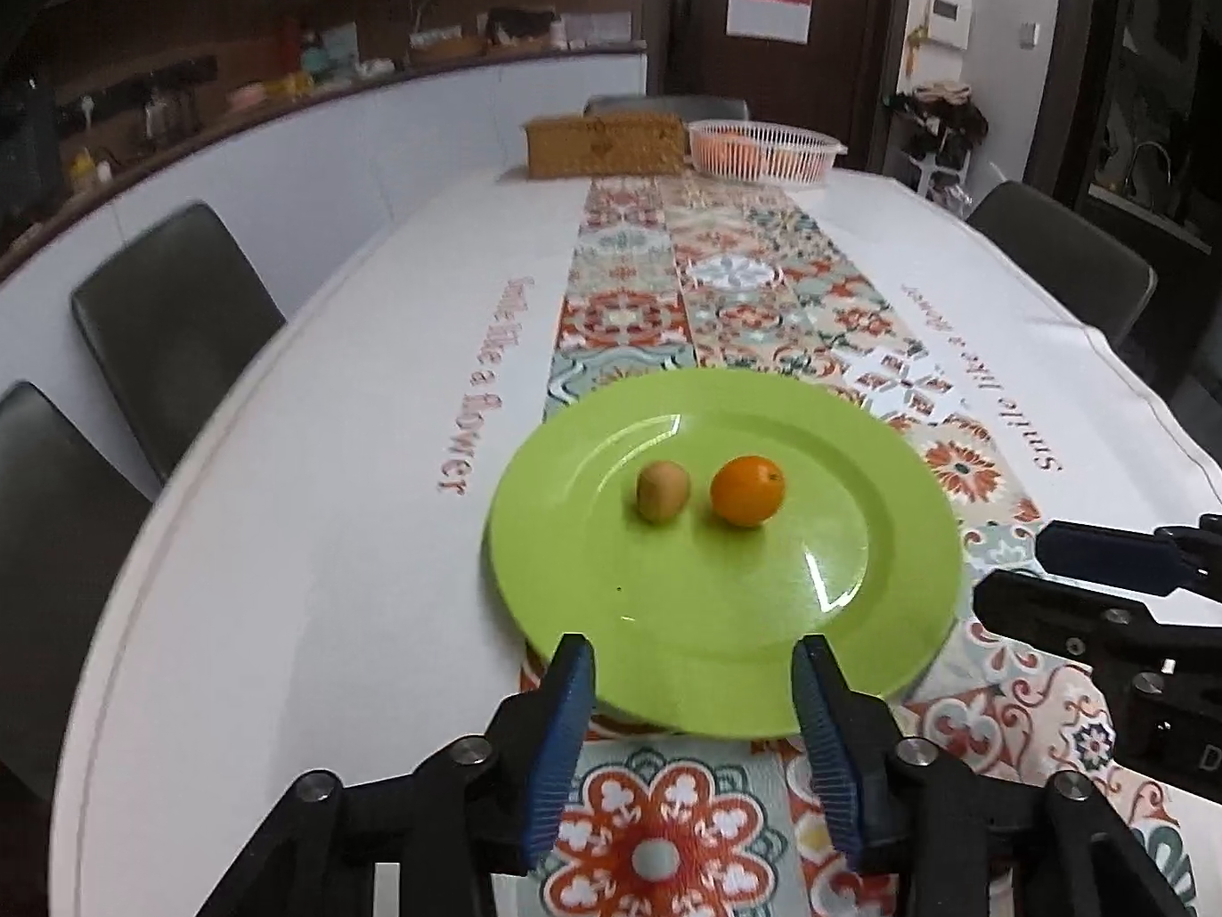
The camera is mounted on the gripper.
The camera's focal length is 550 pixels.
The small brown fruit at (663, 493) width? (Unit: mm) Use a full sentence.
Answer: The estimated width of the small brown fruit at (663, 493) is 25 mm.
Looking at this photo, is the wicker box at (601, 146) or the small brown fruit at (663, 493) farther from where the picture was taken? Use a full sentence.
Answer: Seen from the camera, of the wicker box at (601, 146) and the small brown fruit at (663, 493) the further one is the wicker box.
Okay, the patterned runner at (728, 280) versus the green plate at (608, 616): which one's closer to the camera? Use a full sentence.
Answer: Between the patterned runner at (728, 280) and the green plate at (608, 616), the lens is nearest to the green plate.
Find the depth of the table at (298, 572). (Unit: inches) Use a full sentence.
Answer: From the lens, the table at (298, 572) is about 9.0 in away.
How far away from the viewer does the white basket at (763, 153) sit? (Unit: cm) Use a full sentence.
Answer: The white basket at (763, 153) has a depth from the camera of 71.6 cm.
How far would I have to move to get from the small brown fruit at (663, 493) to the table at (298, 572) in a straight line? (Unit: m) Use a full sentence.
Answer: The distance separating the small brown fruit at (663, 493) and the table at (298, 572) is roughly 0.196 m.
